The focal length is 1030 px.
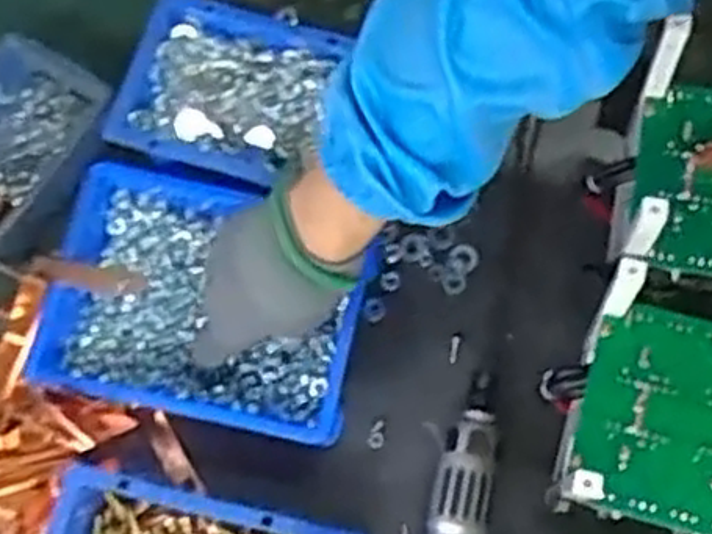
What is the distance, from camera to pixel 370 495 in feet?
2.208

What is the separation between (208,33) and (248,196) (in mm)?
119

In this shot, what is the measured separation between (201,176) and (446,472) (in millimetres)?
243

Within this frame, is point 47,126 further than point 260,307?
Yes

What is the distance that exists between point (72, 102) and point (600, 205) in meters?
0.375

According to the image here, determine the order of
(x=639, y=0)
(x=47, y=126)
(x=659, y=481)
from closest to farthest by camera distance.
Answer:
(x=639, y=0) → (x=659, y=481) → (x=47, y=126)

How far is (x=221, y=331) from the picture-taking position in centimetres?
60.8

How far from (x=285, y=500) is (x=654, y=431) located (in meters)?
0.256

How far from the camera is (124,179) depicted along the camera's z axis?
0.697 meters

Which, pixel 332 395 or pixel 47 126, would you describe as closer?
pixel 332 395

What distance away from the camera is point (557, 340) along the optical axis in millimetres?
680

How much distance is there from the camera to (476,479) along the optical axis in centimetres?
63.0

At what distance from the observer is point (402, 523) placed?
66.4 cm

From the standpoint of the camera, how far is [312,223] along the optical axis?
1.872 feet

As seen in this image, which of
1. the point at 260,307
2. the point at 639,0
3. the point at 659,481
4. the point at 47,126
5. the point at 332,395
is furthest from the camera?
the point at 47,126

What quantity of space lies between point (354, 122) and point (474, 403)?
0.225 metres

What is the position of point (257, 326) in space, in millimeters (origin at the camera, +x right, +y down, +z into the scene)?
(-56, 34, 609)

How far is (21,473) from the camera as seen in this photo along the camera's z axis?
68.4 centimetres

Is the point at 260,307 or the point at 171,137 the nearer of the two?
the point at 260,307

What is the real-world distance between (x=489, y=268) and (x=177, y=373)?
21.7 centimetres

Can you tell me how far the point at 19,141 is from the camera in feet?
2.449

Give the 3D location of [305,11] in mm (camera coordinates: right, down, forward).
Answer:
(-76, -393, 1585)

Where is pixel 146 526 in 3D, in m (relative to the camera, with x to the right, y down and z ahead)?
(-0.127, 0.158, 0.654)
